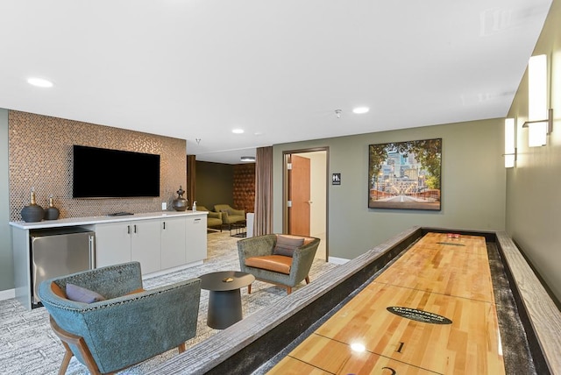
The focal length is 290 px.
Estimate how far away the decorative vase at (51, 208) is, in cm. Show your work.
Edges: (51, 194), (50, 220)
Actual span ≈ 33.0 cm
Span in pixels = √((51 - 50)² + (220 - 194)²) = 26 px
Distance from the camera = focal length · actual span / span in pixels = 290 · 33.0 / 26 = 368.1 cm
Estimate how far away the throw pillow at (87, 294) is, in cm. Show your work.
Edges: (65, 287), (104, 299)
Actual span ≈ 25.8 cm
Span in pixels = √((104 - 65)² + (299 - 287)²) = 41 px
Distance from the camera = focal length · actual span / span in pixels = 290 · 25.8 / 41 = 182.5 cm
